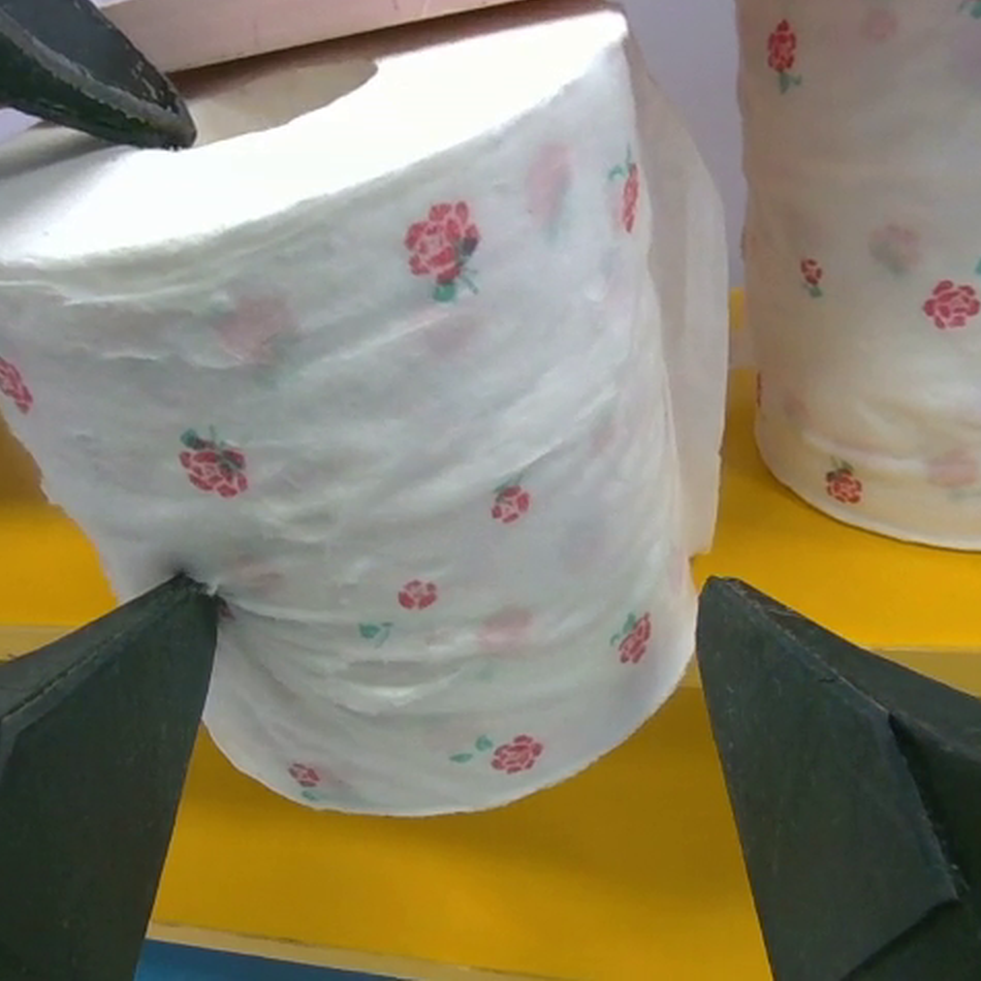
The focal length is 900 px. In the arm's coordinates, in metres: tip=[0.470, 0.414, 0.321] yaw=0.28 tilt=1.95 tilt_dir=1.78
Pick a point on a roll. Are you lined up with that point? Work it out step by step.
Roll: at (347, 329)
Going straight down, the gripper lands at: (454, 593)
Offset right in the picture ~ -0.001 m
Offset up in the picture ~ -0.022 m (as if seen from straight overhead; perspective puts the point's pixel above the landing spot)
Picture right, in the arm's axes = (cos(yaw), sin(yaw)) = (cos(0.28), sin(0.28)) = (0.961, 0.276)
Picture up, in the arm's axes = (-sin(yaw), cos(yaw)) = (-0.276, 0.961)
Move = offset right * picture right + offset up * picture up = -0.001 * (0.961, 0.276) + (-0.022) * (-0.276, 0.961) = (0.005, -0.021) m
Goal = tip + move = (0.470, 0.414) + (0.005, -0.021) = (0.475, 0.393) m
Distance to move = sqrt(0.005**2 + (-0.021)**2) = 0.022 m
Lined up (within 0.02 m)? 0.022 >= 0.02, so no
